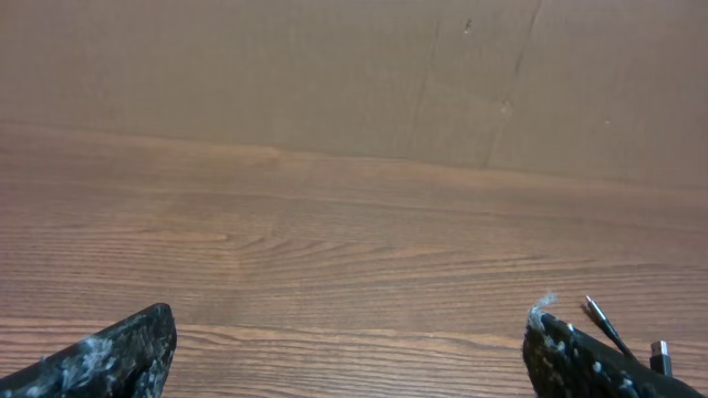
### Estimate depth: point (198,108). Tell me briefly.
22.6 in.

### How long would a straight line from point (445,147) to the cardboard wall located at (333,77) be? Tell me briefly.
Somewhere around 9.0 in.

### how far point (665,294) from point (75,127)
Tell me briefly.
33.3 in

